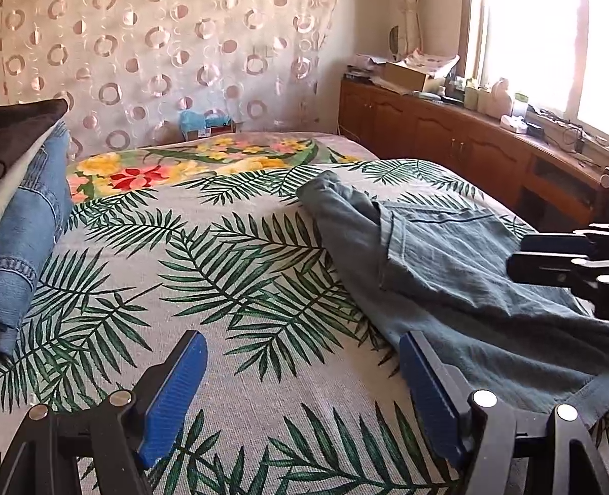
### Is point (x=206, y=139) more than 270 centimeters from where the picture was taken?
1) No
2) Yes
1) No

